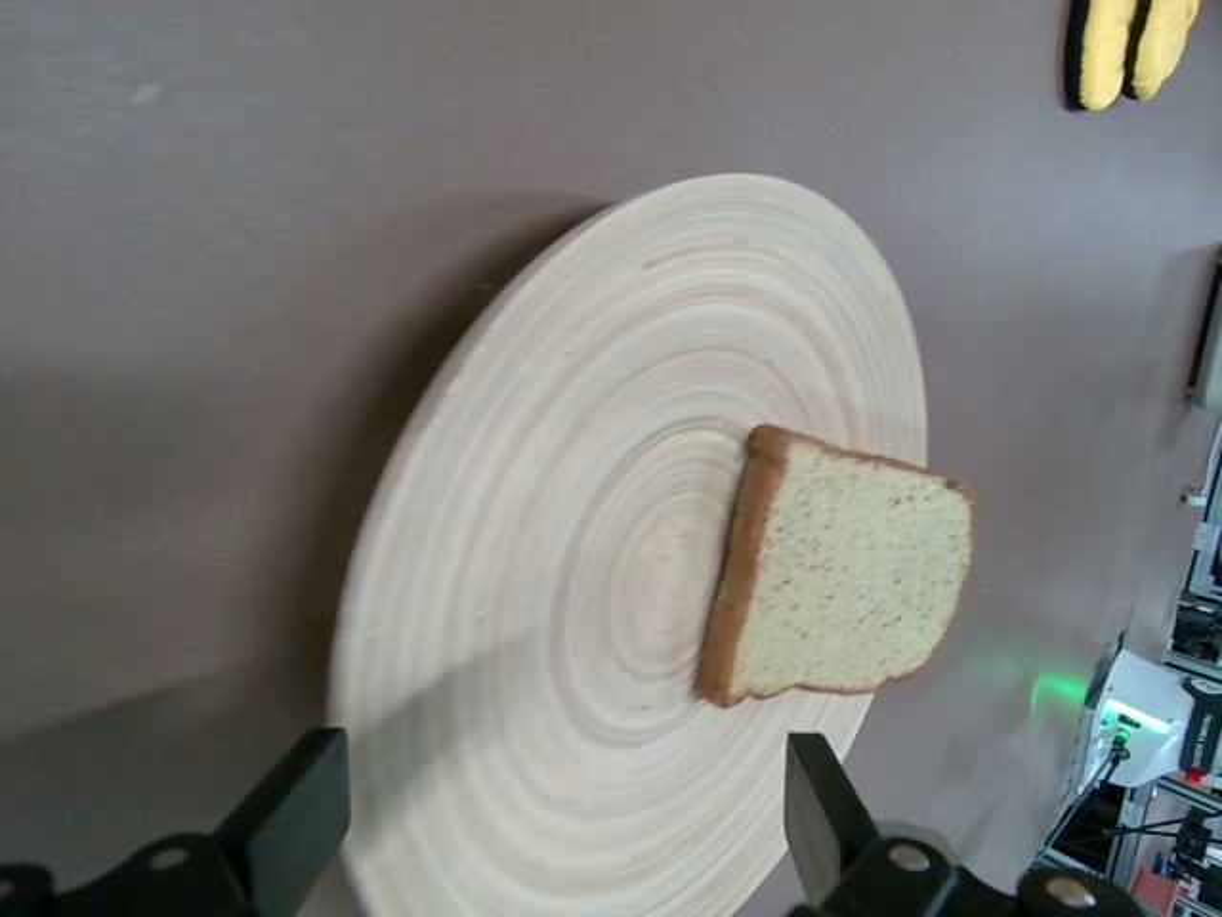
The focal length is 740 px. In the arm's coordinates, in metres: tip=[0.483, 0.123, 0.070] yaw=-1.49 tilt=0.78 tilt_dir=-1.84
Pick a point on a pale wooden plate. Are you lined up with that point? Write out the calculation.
Pale wooden plate: pixel (545, 772)
Going straight down, the gripper lands at: (446, 652)
Gap right in the picture ≈ 0.036 m
Gap up in the picture ≈ -0.068 m
Picture right, in the arm's axes = (cos(yaw), sin(yaw)) = (cos(-1.49), sin(-1.49)) = (0.081, -0.997)
Picture up, in the arm's axes = (-sin(yaw), cos(yaw)) = (0.997, 0.081)
Move = gap right · picture right + gap up · picture up = 0.036 · (0.081, -0.997) + (-0.068) · (0.997, 0.081) = (-0.065, -0.041) m
Goal = tip + move = (0.483, 0.123) + (-0.065, -0.041) = (0.418, 0.082) m
Length of the move = √((-0.065)² + (-0.041)²) = 0.077 m
Lined up (within 0.02 m)? 0.077 ≥ 0.02, so no
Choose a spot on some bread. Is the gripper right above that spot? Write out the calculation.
Bread: pixel (850, 543)
Going straight down, the gripper lands at: (446, 652)
Gap right in the picture ≈ 0.187 m
Gap up in the picture ≈ -0.025 m (measured parallel to the ground, though from here the point appears above the landing spot)
Picture right, in the arm's axes = (cos(yaw), sin(yaw)) = (cos(-1.49), sin(-1.49)) = (0.081, -0.997)
Picture up, in the arm's axes = (-sin(yaw), cos(yaw)) = (0.997, 0.081)
Move = gap right · picture right + gap up · picture up = 0.187 · (0.081, -0.997) + (-0.025) · (0.997, 0.081) = (-0.010, -0.188) m
Goal = tip + move = (0.483, 0.123) + (-0.010, -0.188) = (0.473, -0.065) m
Length of the move = √((-0.010)² + (-0.188)²) = 0.188 m
Lined up (within 0.02 m)? 0.188 ≥ 0.02, so no
